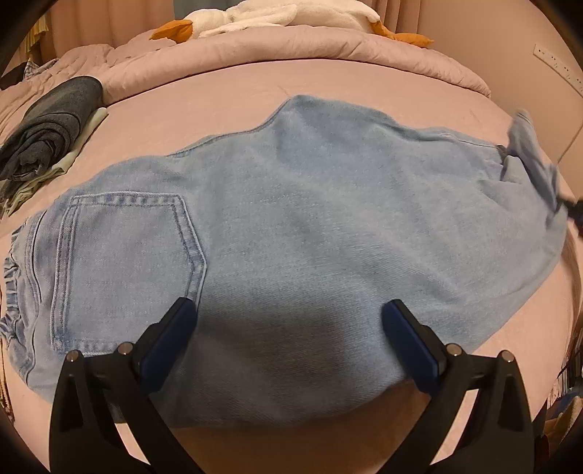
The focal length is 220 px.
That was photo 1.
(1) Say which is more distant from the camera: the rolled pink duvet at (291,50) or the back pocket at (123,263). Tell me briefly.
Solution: The farther one is the rolled pink duvet.
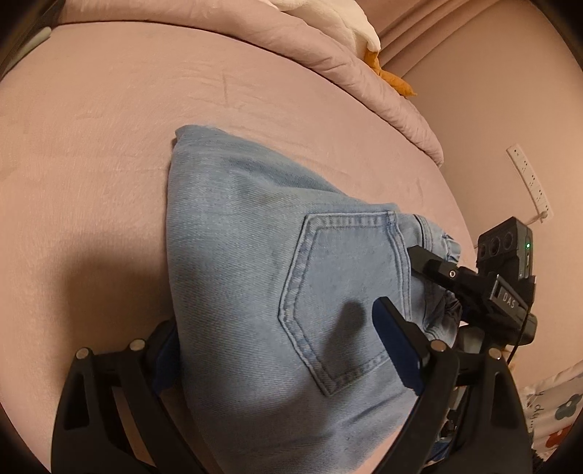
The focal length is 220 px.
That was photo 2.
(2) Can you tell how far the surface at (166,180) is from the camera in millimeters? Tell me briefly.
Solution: Roughly 112 mm.
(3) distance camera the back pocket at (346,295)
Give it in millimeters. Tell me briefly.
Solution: Depth: 123 mm.
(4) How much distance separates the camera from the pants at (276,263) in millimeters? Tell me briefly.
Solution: Depth: 105 mm.
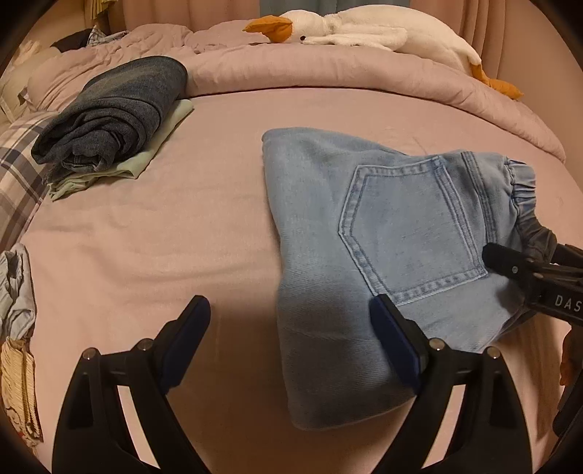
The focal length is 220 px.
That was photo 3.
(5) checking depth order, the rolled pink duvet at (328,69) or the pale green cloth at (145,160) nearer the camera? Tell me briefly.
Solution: The pale green cloth is the nearer one.
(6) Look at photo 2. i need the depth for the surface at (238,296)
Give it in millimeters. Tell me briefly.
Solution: The depth is 92 mm.
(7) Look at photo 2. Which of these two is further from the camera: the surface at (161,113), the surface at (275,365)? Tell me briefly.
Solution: Probably the surface at (161,113).
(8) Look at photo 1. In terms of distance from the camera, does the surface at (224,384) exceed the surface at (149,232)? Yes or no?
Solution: no
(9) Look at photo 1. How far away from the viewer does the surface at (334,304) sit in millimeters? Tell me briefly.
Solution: Depth: 103 mm.
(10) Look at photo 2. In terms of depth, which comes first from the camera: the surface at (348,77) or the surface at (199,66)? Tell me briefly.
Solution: That's the surface at (199,66).
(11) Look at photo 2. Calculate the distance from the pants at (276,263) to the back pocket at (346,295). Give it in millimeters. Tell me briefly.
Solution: roughly 47 mm
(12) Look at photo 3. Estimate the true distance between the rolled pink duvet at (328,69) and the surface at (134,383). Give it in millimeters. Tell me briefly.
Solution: I get 427 mm.
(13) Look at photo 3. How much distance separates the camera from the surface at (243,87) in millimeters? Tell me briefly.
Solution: 319 mm from the camera.
